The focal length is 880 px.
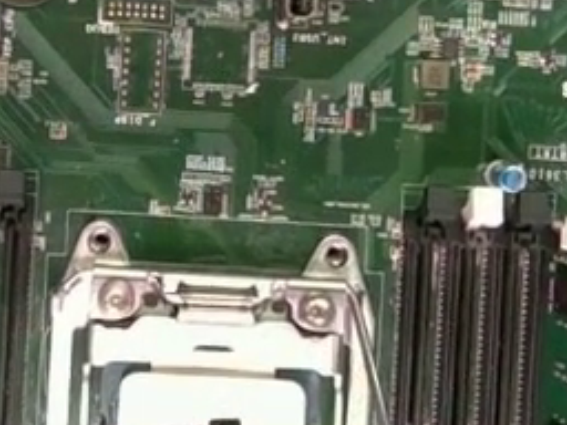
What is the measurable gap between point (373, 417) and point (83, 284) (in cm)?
7.5

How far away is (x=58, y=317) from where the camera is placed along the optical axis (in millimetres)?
204

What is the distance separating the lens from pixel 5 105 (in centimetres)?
20.1

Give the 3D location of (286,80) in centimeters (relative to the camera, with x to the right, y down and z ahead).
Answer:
(0.1, -3.1, 21.0)

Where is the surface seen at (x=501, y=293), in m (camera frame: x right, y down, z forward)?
(0.050, 0.018, 0.218)

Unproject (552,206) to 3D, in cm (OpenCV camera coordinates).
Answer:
(6.3, -0.2, 22.0)

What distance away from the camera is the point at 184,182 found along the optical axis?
20.9 centimetres

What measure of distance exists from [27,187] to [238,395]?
0.07 metres

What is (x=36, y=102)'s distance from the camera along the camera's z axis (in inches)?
7.94

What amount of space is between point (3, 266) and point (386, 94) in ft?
0.33

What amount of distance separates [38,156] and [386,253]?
86mm

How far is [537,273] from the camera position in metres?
0.22

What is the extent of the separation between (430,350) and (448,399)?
0.01 m

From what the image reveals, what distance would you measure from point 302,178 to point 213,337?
0.04 meters

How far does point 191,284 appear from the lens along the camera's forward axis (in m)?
0.20

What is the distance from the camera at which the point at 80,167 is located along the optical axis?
0.671 ft

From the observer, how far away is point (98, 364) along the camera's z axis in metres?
0.20

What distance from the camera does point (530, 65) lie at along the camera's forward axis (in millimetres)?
219
